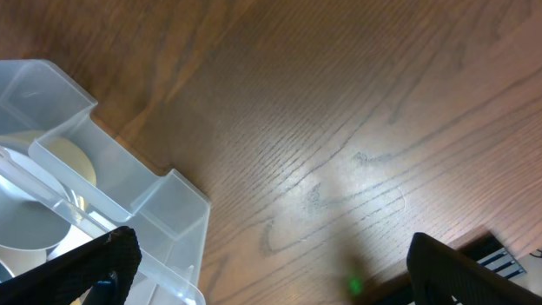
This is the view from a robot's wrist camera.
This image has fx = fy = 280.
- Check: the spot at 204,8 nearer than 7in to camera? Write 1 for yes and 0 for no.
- 0
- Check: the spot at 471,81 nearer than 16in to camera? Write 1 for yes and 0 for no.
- 1
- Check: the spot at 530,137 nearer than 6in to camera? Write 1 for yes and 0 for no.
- 0
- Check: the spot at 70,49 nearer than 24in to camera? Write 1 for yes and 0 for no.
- 1
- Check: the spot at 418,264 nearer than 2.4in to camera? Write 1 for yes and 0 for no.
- 0
